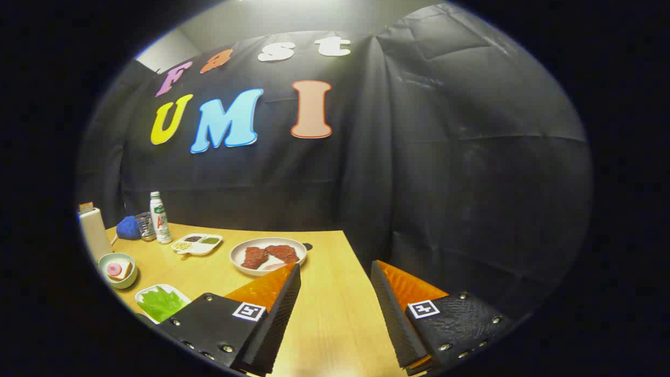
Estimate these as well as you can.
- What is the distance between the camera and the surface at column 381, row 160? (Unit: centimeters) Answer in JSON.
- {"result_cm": 70.3}
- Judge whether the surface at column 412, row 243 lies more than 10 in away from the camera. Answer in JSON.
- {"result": true}
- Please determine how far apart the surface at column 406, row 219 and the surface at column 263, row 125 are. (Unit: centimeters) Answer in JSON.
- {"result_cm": 70.4}
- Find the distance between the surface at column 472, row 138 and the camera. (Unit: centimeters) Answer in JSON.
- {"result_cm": 41.1}
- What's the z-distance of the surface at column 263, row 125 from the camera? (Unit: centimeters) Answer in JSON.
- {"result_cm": 63.5}
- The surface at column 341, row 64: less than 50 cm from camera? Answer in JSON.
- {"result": false}
